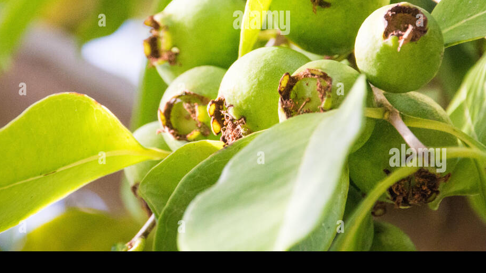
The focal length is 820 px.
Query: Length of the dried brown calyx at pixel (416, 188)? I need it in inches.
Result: 0.6 inches
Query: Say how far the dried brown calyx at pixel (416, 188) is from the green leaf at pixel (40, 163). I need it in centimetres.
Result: 10.4 centimetres
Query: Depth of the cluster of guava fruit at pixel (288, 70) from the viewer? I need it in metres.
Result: 0.217 metres
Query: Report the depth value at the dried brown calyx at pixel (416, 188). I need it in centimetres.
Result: 21.5 centimetres
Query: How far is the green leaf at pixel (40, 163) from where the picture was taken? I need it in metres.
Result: 0.232 metres
